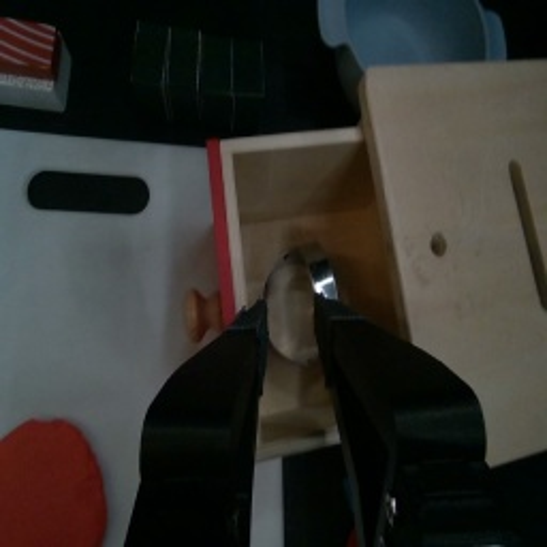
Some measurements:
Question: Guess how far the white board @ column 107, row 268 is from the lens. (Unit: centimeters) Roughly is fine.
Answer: 23 centimeters

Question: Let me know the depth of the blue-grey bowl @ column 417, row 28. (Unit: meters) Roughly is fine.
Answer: 0.30 meters

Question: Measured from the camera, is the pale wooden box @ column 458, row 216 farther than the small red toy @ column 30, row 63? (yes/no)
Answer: No

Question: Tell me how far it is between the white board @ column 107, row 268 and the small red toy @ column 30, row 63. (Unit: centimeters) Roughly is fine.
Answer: 11 centimeters

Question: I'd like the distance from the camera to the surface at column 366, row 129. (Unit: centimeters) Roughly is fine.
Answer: 17 centimeters

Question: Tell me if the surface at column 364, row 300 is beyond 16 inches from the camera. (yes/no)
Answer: No

